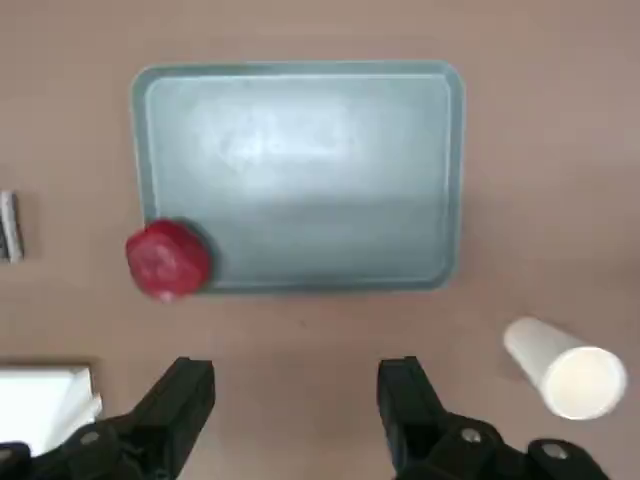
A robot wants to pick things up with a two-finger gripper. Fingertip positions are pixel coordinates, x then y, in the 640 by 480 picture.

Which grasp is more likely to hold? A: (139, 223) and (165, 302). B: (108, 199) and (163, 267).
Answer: A

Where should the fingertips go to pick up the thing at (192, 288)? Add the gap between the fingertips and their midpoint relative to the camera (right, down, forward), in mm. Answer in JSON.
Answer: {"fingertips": [[144, 223], [198, 292]], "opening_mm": 90, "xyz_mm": [-158, 15, 405]}

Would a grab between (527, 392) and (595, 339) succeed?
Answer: Yes

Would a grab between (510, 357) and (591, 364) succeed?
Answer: No

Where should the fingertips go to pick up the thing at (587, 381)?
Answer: [[534, 398], [593, 337]]

